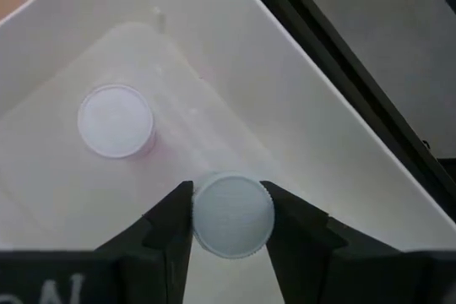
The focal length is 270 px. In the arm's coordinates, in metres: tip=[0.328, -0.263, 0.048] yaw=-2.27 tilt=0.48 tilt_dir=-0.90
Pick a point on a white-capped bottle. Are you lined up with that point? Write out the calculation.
White-capped bottle: pixel (233, 214)
Going straight down, the gripper lands at: (230, 199)
Error right in the image ≈ -0.005 m
Error up in the image ≈ -0.004 m
Image right, in the arm's axes = (cos(yaw), sin(yaw)) = (cos(-2.27), sin(-2.27)) = (-0.644, -0.765)
Image up, in the arm's axes = (-sin(yaw), cos(yaw)) = (0.765, -0.644)
Move = error right × image right + error up × image up = -0.005 × (-0.644, -0.765) + (-0.004) × (0.765, -0.644) = (0.000, 0.006) m
Target = tip + move = (0.328, -0.263) + (0.000, 0.006) = (0.328, -0.257) m
Distance to move = √(0.000² + 0.006²) = 0.006 m
Lined up (within 0.02 m)? 0.006 < 0.02, so yes
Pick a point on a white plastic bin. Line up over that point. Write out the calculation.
White plastic bin: pixel (337, 110)
Going straight down, the gripper lands at: (230, 199)
Error right in the image ≈ 0.033 m
Error up in the image ≈ 0.030 m
Image right, in the arm's axes = (cos(yaw), sin(yaw)) = (cos(-2.27), sin(-2.27)) = (-0.644, -0.765)
Image up, in the arm's axes = (-sin(yaw), cos(yaw)) = (0.765, -0.644)
Move = error right × image right + error up × image up = 0.033 × (-0.644, -0.765) + 0.030 × (0.765, -0.644) = (0.002, -0.045) m
Target = tip + move = (0.328, -0.263) + (0.002, -0.045) = (0.330, -0.308) m
Distance to move = √(0.002² + (-0.045)²) = 0.045 m
Lined up before the move (within 0.02 m)? 0.045 ≥ 0.02, so no
